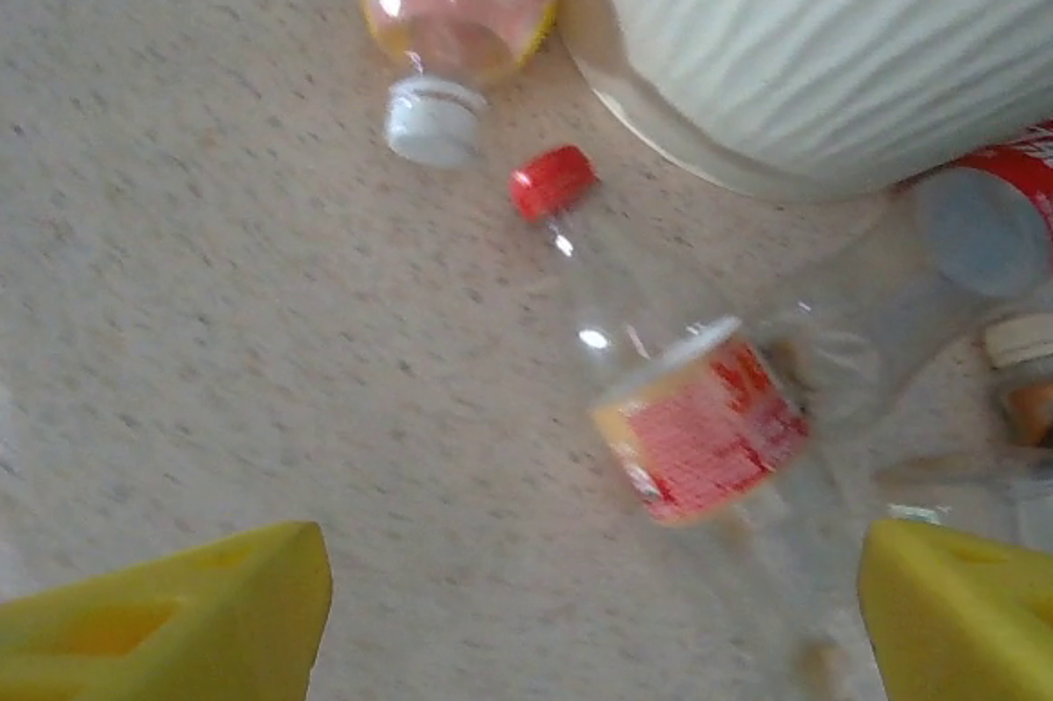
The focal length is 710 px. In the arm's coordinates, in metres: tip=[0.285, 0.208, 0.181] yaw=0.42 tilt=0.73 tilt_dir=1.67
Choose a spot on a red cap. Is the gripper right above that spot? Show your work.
Red cap: at (553, 180)
Going straight down, the gripper lands at: (466, 493)
Offset right in the picture ≈ 0.023 m
Offset up in the picture ≈ 0.104 m
Picture right, in the arm's axes = (cos(yaw), sin(yaw)) = (cos(0.42), sin(0.42)) = (0.913, 0.408)
Picture up, in the arm's axes = (-sin(yaw), cos(yaw)) = (-0.408, 0.913)
Move = offset right × picture right + offset up × picture up = 0.023 × (0.913, 0.408) + 0.104 × (-0.408, 0.913) = (-0.021, 0.104) m
Target = tip + move = (0.285, 0.208) + (-0.021, 0.104) = (0.264, 0.312) m
Length of the move = √((-0.021)² + 0.104²) = 0.106 m
Lined up (within 0.02 m)? 0.106 ≥ 0.02, so no
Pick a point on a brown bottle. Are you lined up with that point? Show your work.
Brown bottle: at (1048, 397)
Going straight down, the gripper lands at: (466, 493)
Offset right in the picture ≈ 0.230 m
Offset up in the picture ≈ 0.033 m
Picture right, in the arm's axes = (cos(yaw), sin(yaw)) = (cos(0.42), sin(0.42)) = (0.913, 0.408)
Picture up, in the arm's axes = (-sin(yaw), cos(yaw)) = (-0.408, 0.913)
Move = offset right × picture right + offset up × picture up = 0.230 × (0.913, 0.408) + 0.033 × (-0.408, 0.913) = (0.197, 0.124) m
Target = tip + move = (0.285, 0.208) + (0.197, 0.124) = (0.482, 0.332) m
Length of the move = √(0.197² + 0.124²) = 0.233 m
Lined up (within 0.02 m)? 0.233 ≥ 0.02, so no
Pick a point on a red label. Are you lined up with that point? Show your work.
Red label: at (707, 430)
Going straight down, the gripper lands at: (466, 493)
Offset right in the picture ≈ 0.067 m
Offset up in the picture ≈ 0.019 m
Picture right, in the arm's axes = (cos(yaw), sin(yaw)) = (cos(0.42), sin(0.42)) = (0.913, 0.408)
Picture up, in the arm's axes = (-sin(yaw), cos(yaw)) = (-0.408, 0.913)
Move = offset right × picture right + offset up × picture up = 0.067 × (0.913, 0.408) + 0.019 × (-0.408, 0.913) = (0.053, 0.045) m
Target = tip + move = (0.285, 0.208) + (0.053, 0.045) = (0.338, 0.253) m
Length of the move = √(0.053² + 0.045²) = 0.070 m
Lined up (within 0.02 m)? 0.070 ≥ 0.02, so no
